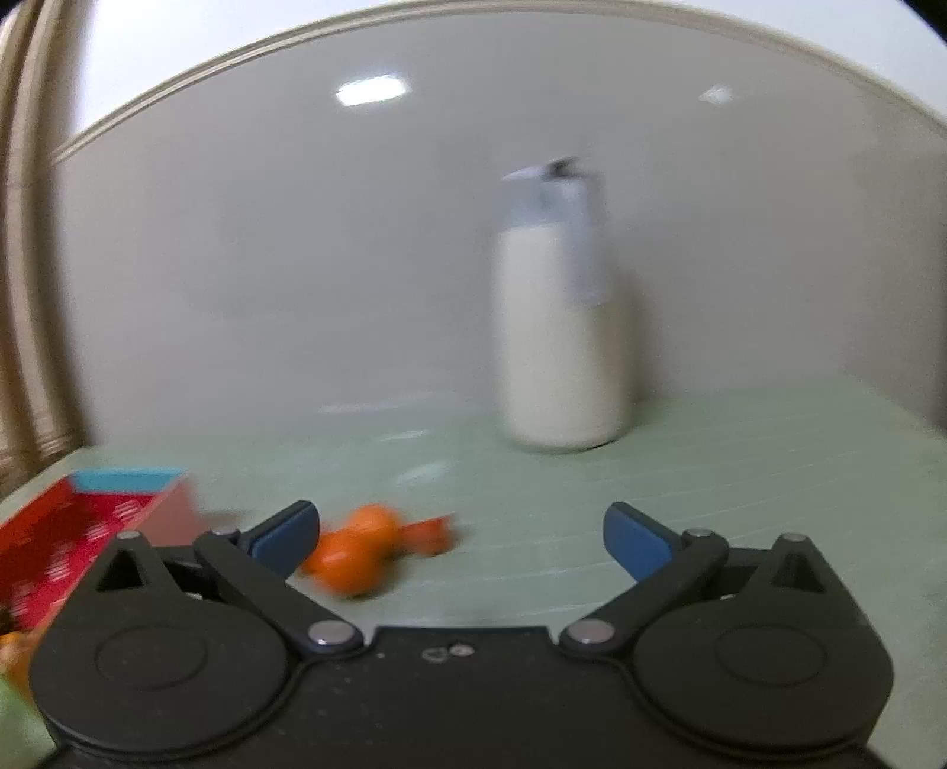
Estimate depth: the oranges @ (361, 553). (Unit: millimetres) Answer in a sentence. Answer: I'd say 239 millimetres.
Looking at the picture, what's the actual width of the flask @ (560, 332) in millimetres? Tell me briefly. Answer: roughly 130 millimetres
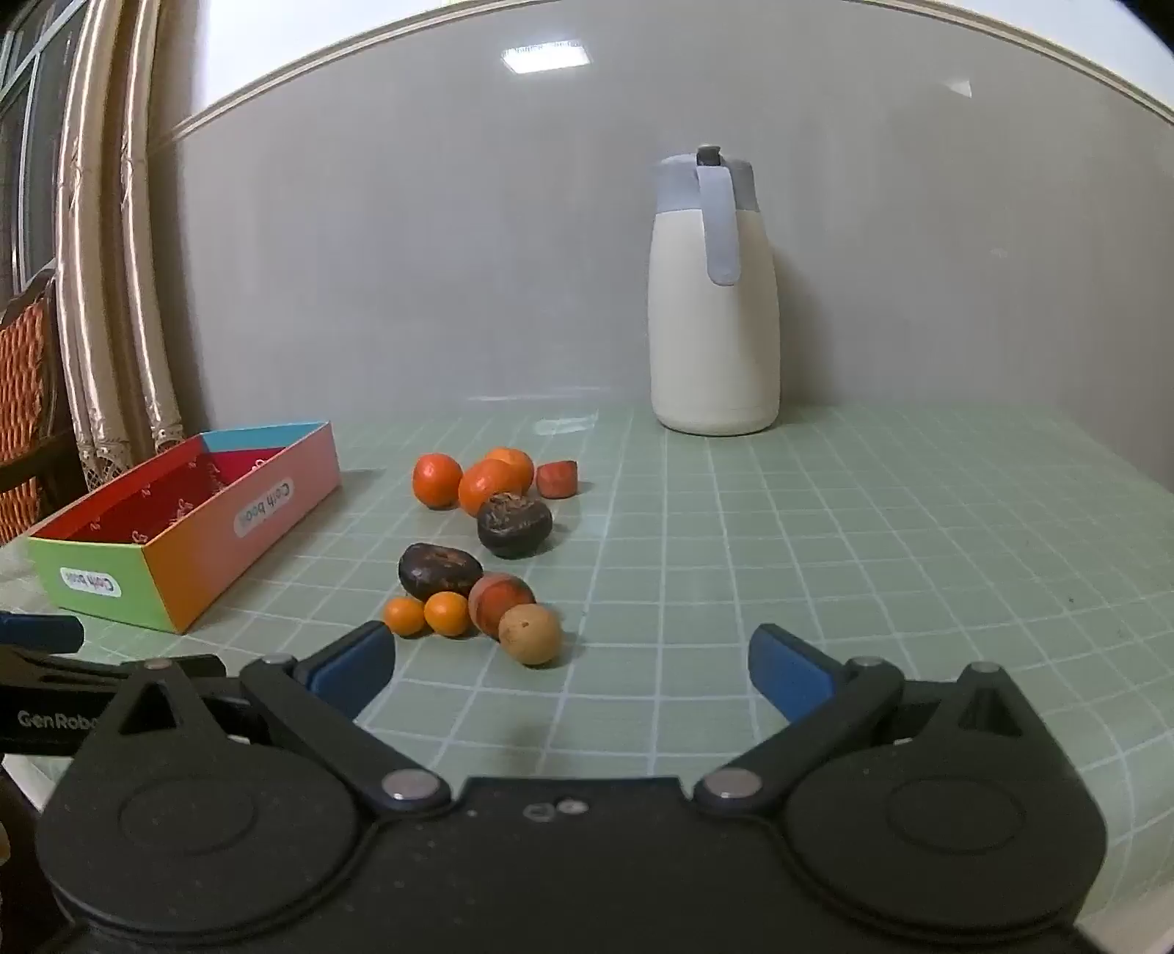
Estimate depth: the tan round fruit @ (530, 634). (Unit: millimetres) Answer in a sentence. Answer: I'd say 214 millimetres.
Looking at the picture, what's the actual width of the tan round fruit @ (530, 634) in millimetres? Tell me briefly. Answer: roughly 28 millimetres
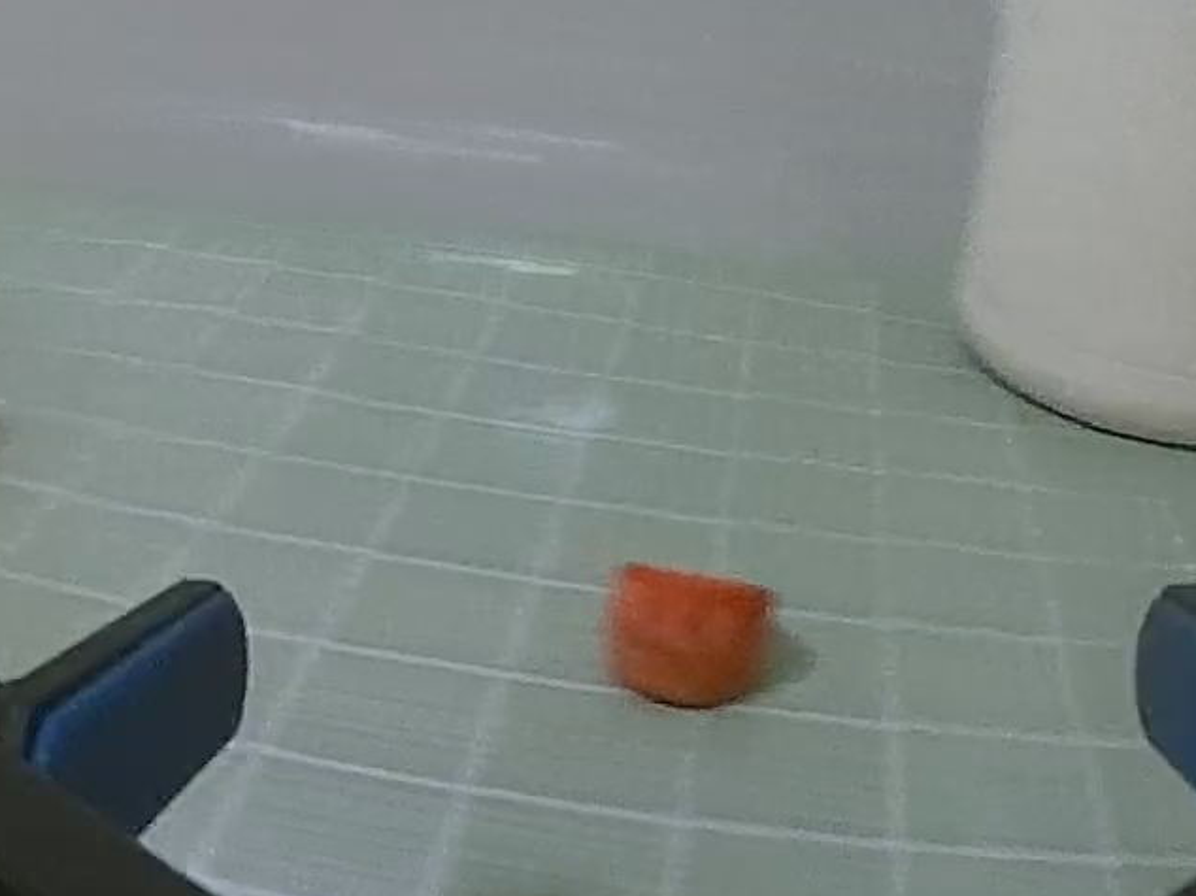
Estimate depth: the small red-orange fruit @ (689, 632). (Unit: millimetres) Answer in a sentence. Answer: I'd say 243 millimetres.
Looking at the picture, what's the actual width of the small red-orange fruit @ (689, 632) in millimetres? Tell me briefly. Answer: roughly 31 millimetres
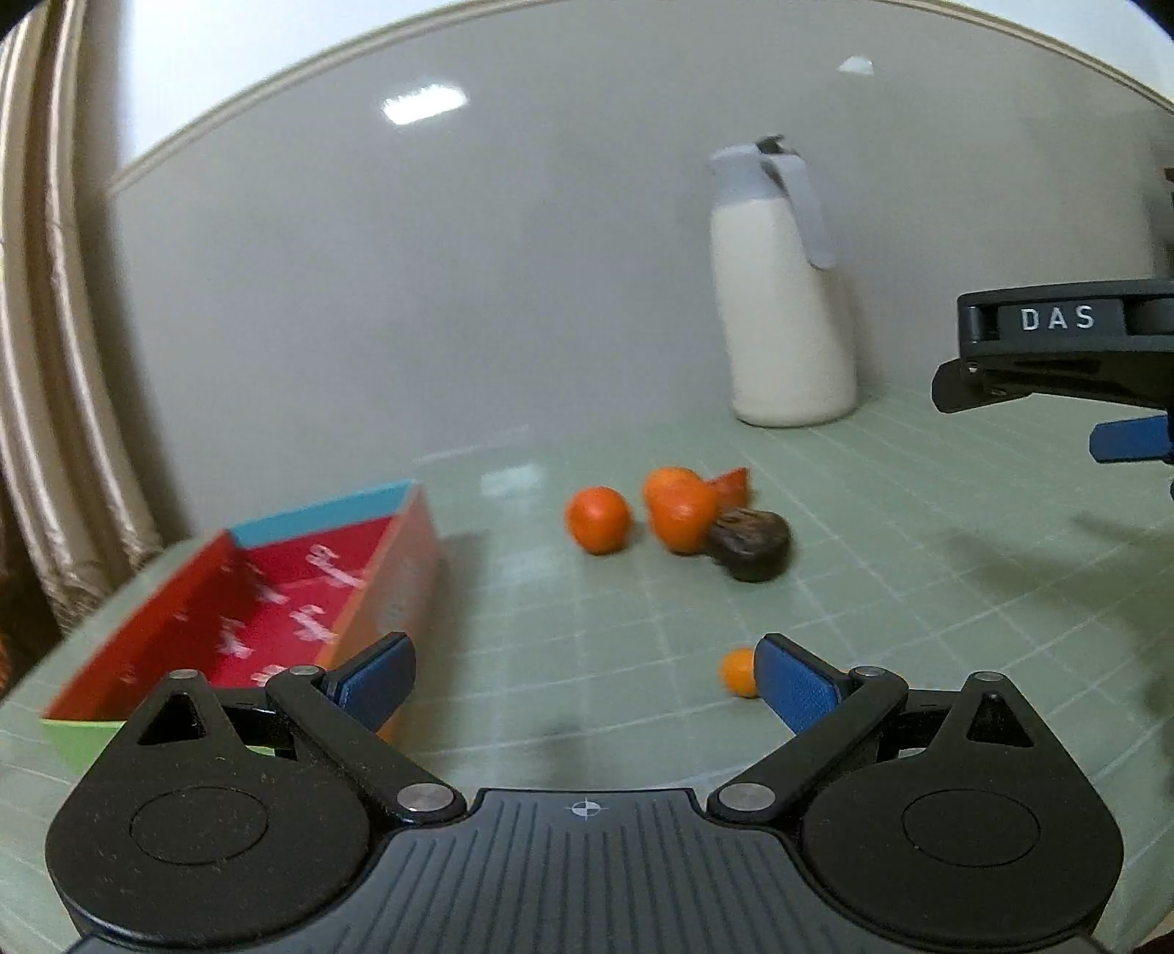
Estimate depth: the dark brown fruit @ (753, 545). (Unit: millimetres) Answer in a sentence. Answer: I'd say 257 millimetres.
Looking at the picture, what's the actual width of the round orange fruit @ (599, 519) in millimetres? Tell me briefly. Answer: roughly 40 millimetres
